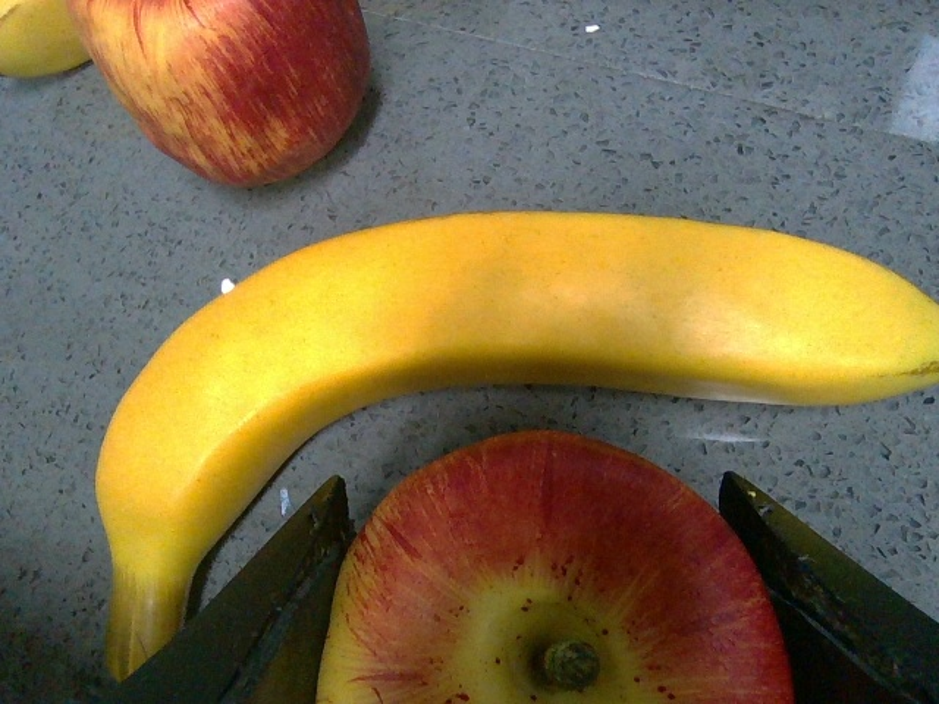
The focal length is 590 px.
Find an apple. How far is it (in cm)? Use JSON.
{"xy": [539, 565], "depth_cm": 7.3}
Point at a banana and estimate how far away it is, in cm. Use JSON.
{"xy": [618, 301], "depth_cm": 11.5}
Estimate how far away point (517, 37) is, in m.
0.186
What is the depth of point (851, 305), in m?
0.110
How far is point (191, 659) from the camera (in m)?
0.061
